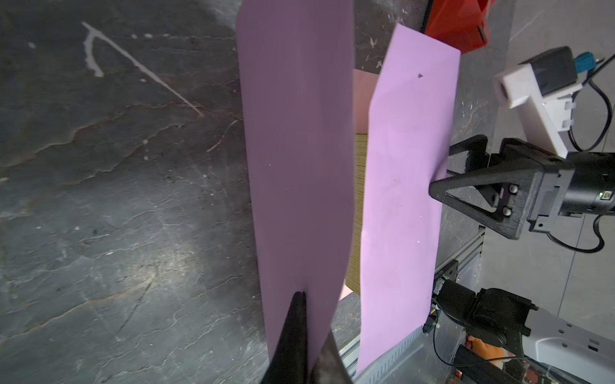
[INFO] the spot at (303, 285) depth estimate (cm): 9.3
[INFO] lens-to-spot at (507, 339) distance (cm): 35.9
[INFO] Euclidean the spot at (507, 339)–the spot at (72, 301) (cm): 56.0
[INFO] camera-to-spot at (457, 267) distance (cm): 53.7
